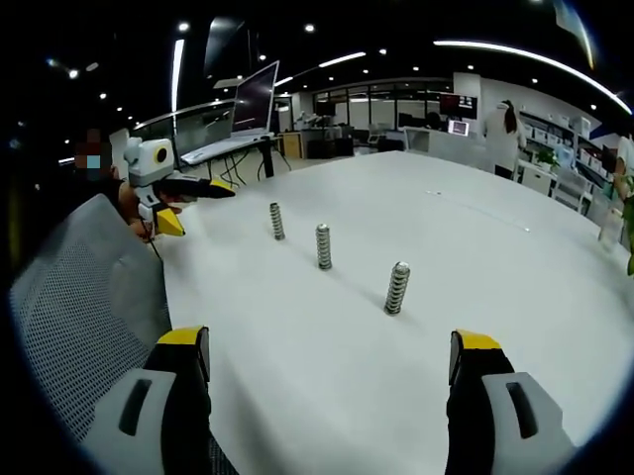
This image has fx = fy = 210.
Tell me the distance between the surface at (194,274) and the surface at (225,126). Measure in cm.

612.1 cm

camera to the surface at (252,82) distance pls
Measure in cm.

55.0 cm

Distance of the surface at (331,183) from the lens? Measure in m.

0.566 m

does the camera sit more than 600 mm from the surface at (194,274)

no

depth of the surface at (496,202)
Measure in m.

0.433 m

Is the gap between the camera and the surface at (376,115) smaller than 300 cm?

no

